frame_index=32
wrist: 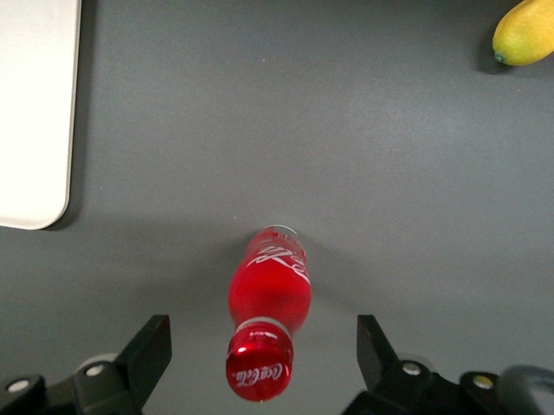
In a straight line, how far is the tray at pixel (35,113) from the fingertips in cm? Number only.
28.4
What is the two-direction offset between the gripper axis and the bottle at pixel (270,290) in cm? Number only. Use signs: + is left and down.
-0.4, -0.7
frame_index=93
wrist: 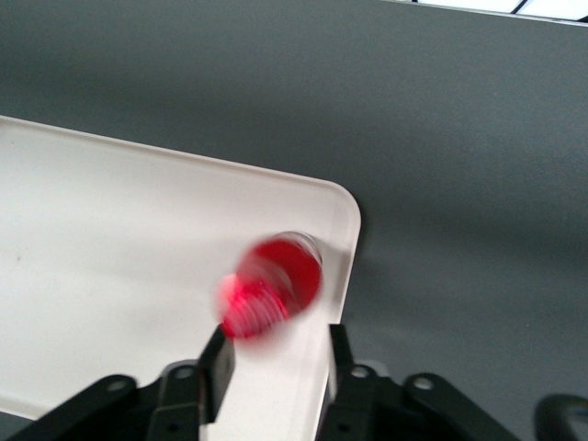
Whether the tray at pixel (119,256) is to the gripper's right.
no
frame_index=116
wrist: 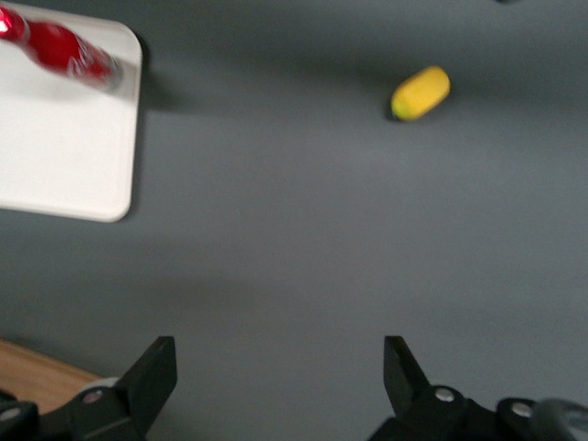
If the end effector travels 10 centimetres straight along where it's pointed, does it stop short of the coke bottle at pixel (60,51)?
yes
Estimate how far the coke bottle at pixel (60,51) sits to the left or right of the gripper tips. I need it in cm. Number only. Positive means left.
23.5
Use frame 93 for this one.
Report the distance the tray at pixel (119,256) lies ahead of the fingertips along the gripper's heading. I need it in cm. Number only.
16.4
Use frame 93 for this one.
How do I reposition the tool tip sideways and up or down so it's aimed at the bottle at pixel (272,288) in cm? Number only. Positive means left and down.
0.0, -2.8
